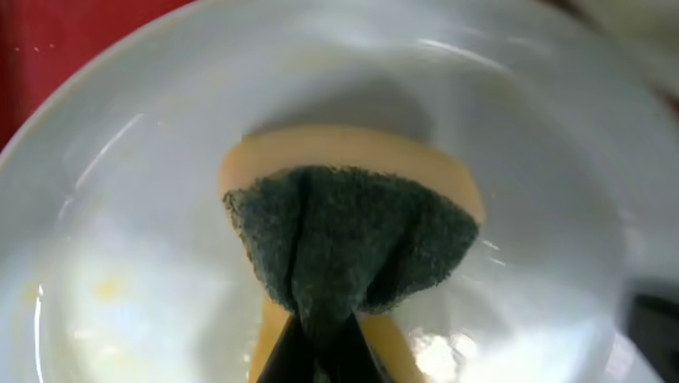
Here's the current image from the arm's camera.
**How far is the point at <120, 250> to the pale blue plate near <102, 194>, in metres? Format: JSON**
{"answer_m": 0.015}

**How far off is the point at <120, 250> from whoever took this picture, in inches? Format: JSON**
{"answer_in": 4.2}

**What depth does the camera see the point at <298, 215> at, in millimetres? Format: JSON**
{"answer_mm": 91}

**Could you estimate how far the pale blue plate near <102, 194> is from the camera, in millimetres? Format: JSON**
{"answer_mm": 101}

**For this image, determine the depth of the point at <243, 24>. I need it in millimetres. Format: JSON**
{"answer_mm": 92}

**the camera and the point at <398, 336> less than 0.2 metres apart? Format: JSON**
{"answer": true}

